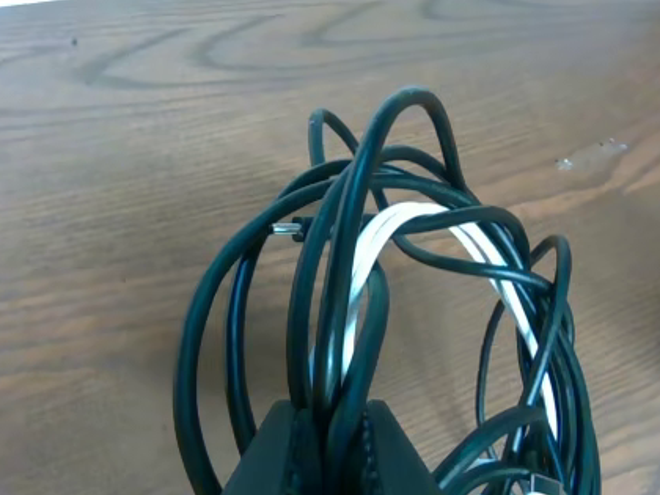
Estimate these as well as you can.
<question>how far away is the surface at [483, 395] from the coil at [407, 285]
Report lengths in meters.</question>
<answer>0.09 m</answer>
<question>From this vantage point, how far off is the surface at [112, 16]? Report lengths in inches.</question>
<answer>18 in</answer>
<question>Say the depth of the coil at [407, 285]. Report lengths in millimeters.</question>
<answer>356 mm</answer>
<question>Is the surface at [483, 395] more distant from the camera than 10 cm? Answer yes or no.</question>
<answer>yes</answer>
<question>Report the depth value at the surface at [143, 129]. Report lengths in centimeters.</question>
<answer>39 cm</answer>
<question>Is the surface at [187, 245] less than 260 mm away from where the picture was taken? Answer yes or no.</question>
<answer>no</answer>
